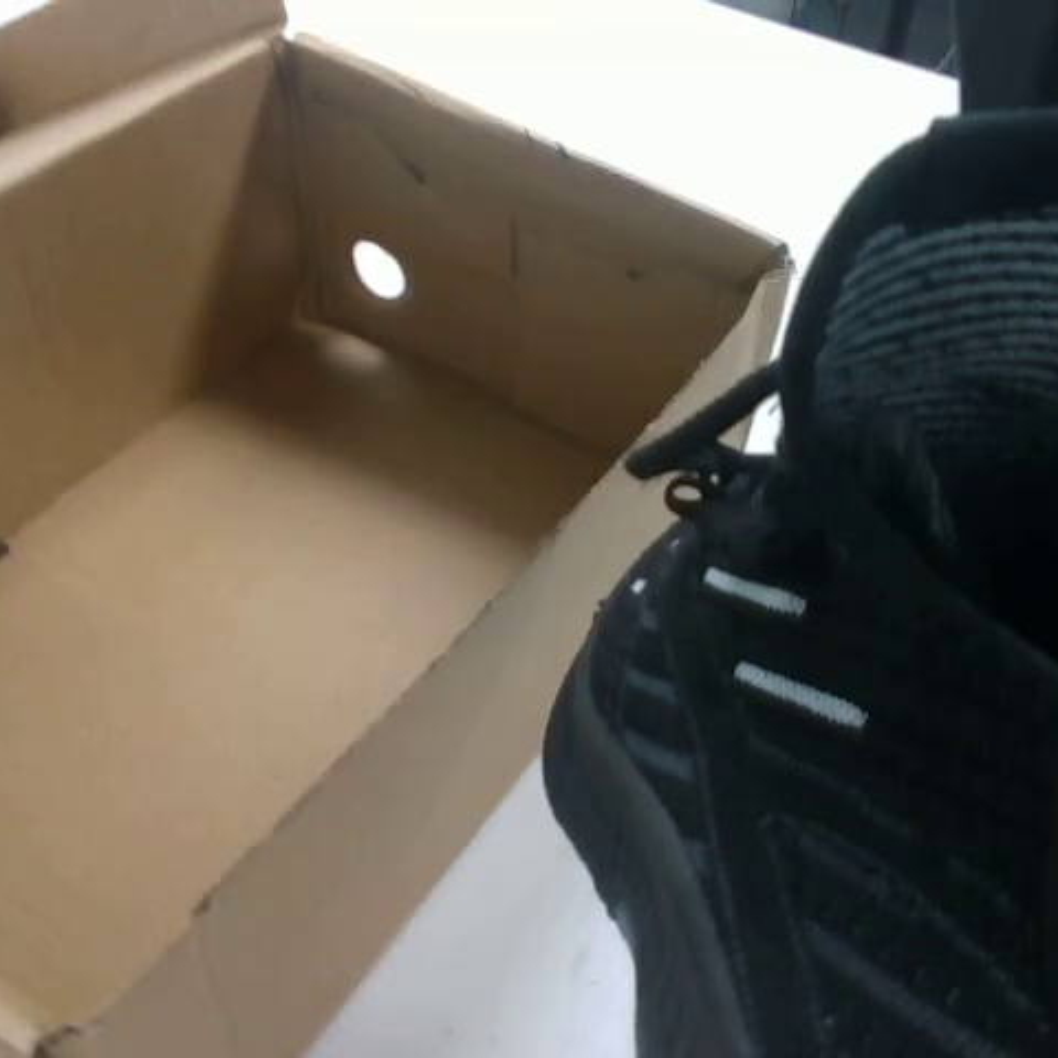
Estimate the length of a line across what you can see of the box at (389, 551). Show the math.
True size ≈ 28.6 cm
Endpoints: (389, 71), (389, 937)
Apparent size = 937 - 71 = 866 px
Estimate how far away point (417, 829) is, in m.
0.361
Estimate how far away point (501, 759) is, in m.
0.402
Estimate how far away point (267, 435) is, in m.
0.517
